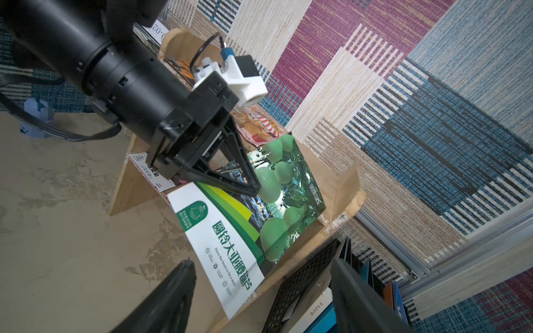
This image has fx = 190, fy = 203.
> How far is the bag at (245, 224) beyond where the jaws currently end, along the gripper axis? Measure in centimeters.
roughly 8.0 cm
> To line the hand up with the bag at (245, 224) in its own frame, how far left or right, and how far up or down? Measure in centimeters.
left by 1.9 cm, down by 4.5 cm
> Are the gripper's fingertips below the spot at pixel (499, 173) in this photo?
yes
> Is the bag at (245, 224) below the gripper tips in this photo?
no
